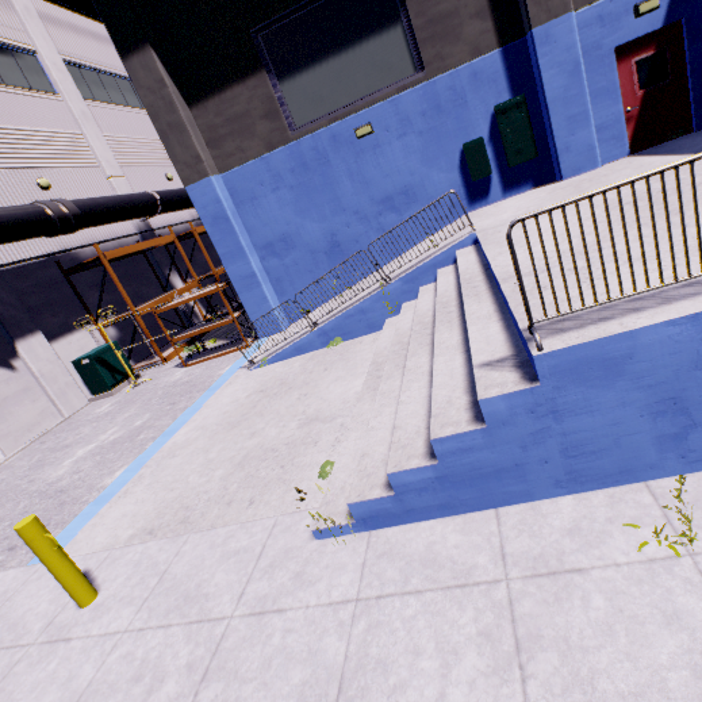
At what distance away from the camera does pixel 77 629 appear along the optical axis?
15.5ft

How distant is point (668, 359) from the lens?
3.06 metres

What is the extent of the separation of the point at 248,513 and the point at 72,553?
9.55 feet

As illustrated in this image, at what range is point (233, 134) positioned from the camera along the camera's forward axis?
12664 millimetres

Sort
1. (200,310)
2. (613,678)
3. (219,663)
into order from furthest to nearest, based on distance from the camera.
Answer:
(200,310)
(219,663)
(613,678)

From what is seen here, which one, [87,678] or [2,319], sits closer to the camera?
[87,678]

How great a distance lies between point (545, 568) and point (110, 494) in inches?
290

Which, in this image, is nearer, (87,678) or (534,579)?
(534,579)

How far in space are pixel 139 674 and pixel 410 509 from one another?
8.90ft

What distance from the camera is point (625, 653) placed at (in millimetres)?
2487

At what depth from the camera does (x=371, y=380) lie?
23.9 feet

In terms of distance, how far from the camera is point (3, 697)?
14.0 feet

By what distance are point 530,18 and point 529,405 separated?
10723 millimetres

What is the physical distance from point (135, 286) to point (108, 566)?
16256 millimetres

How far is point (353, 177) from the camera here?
40.9 ft

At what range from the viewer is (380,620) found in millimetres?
3363

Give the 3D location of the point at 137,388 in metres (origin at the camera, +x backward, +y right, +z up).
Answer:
(-14.99, -7.09, -1.28)

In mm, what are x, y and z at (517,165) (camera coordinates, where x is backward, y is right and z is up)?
(-11483, 4553, 5027)

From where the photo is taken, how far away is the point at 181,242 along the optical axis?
23392mm

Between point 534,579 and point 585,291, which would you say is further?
point 585,291

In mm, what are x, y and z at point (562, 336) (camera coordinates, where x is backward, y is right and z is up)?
(-3360, 1697, 117)

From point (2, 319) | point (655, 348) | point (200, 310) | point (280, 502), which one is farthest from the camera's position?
point (200, 310)

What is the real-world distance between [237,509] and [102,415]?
9.64 meters
